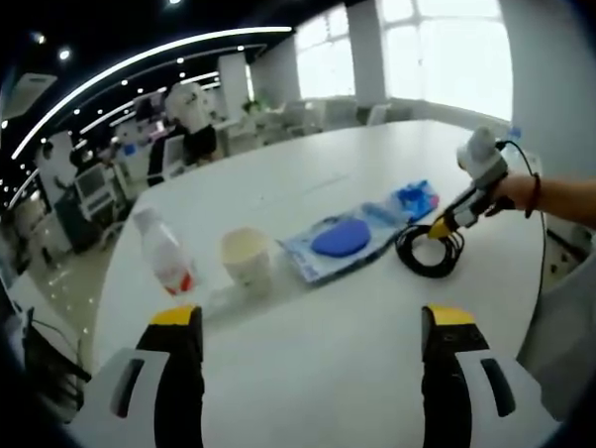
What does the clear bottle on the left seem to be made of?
Clear plastic
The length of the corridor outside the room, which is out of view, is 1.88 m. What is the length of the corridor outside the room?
The corridor outside the room is 1.88 m long.
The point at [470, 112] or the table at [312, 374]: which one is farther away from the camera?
the point at [470, 112]
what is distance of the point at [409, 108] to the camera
82.3 inches
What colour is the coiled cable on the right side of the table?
The coiled cable is black.
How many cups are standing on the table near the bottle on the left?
There is one cup there.
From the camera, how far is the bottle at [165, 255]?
7.8 inches
